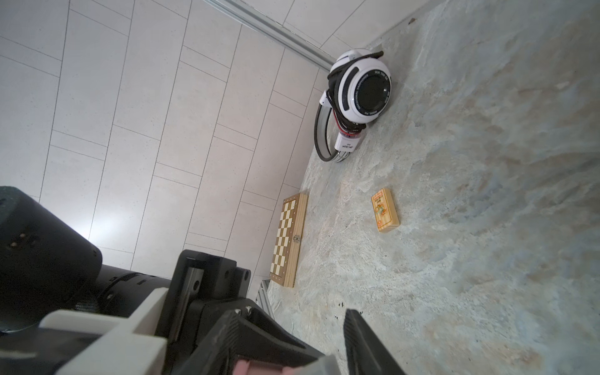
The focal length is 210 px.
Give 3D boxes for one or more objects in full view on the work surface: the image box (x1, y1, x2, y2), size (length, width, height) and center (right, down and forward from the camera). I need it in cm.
1. small wooden box: [371, 188, 400, 232], [5.8, 2.9, 1.5], [13.2, 3.5, 32.7] cm

